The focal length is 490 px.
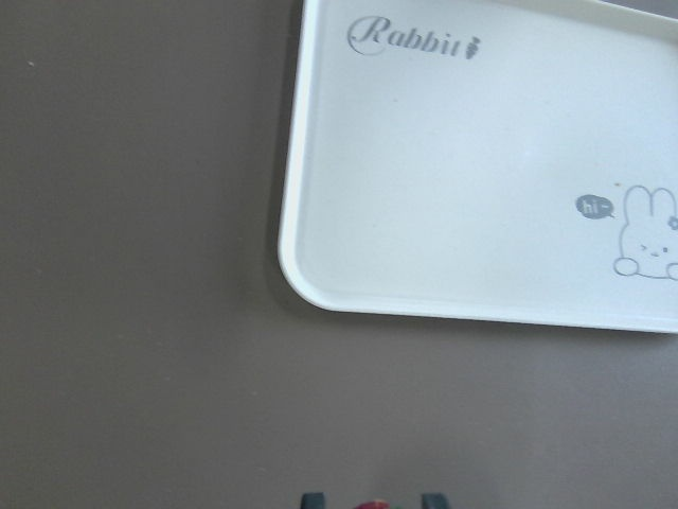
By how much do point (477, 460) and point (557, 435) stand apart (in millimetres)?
54

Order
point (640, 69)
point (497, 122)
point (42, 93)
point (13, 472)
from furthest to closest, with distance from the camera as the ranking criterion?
point (640, 69) > point (497, 122) > point (42, 93) > point (13, 472)

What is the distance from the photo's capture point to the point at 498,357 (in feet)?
0.96

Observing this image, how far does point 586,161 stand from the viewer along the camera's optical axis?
1.067 ft

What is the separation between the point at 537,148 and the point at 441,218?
0.09 metres

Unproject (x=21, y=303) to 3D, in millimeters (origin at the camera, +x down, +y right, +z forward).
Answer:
(23, -156, 241)

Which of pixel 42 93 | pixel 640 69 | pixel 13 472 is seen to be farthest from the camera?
pixel 640 69

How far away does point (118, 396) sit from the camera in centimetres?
24.5

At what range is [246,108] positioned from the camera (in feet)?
0.92

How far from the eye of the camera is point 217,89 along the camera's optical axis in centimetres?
27.8

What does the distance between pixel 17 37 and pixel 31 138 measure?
0.185 ft

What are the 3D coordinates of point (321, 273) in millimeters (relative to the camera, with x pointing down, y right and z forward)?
(9, -10, 275)

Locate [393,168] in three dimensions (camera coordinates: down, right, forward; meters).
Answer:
(-0.053, 0.032, 0.294)

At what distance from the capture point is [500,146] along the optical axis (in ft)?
1.02

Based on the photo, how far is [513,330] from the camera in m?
0.30

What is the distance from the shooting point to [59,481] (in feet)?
0.77

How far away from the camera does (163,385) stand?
0.25 metres

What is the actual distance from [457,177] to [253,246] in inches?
5.15

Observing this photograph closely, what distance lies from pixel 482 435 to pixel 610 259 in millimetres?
142

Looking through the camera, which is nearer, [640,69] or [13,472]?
[13,472]

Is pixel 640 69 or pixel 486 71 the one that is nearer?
pixel 486 71

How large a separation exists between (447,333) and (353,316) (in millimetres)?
57

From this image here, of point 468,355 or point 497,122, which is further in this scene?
point 497,122
